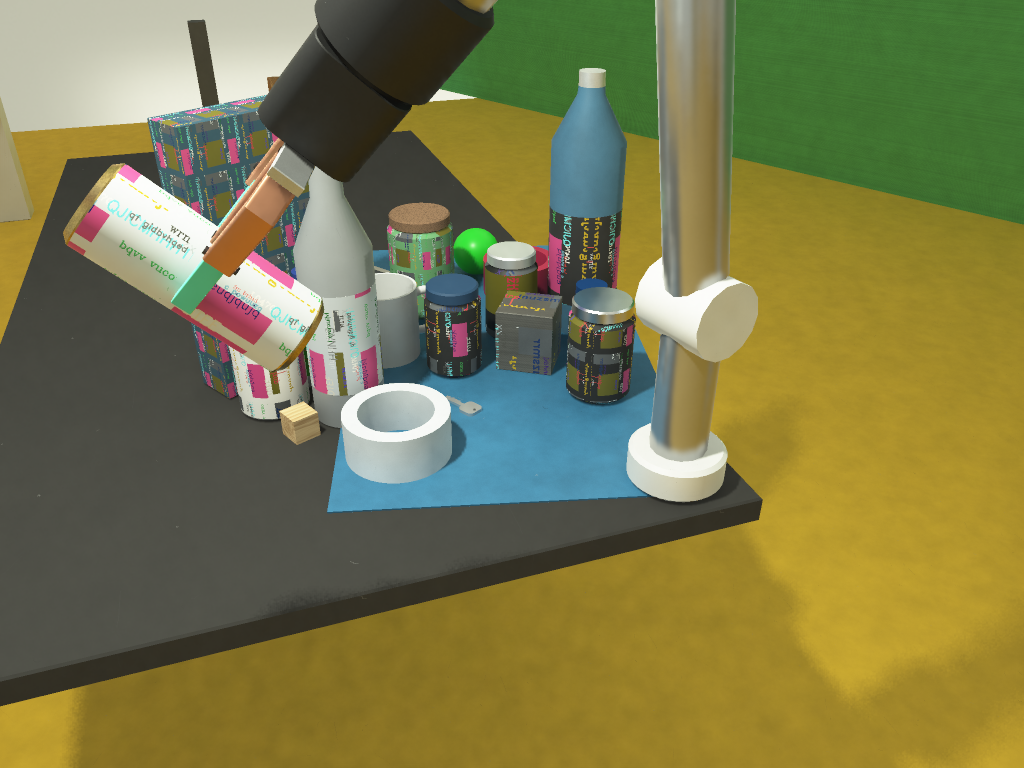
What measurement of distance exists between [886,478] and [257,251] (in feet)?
5.361

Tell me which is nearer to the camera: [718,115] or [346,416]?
[718,115]

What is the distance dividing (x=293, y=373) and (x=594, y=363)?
316 millimetres

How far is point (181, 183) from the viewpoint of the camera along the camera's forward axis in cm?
81.5

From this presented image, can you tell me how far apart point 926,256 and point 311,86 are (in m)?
3.261

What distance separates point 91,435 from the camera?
0.874m

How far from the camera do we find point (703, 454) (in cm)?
78.3

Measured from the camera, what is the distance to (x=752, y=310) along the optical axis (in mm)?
708

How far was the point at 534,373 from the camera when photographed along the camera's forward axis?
98.3 centimetres

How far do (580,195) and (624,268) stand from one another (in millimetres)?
2124

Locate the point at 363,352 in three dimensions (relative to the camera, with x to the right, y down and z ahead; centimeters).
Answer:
(-14.9, -3.2, 84.9)

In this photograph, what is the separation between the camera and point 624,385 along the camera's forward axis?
3.017 feet

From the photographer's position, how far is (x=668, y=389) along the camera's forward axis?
0.746m

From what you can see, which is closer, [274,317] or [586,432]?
[274,317]

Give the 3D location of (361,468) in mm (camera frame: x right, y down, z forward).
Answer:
(-144, 81, 806)

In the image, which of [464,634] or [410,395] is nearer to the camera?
[410,395]

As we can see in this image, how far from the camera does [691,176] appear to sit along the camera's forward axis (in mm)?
629
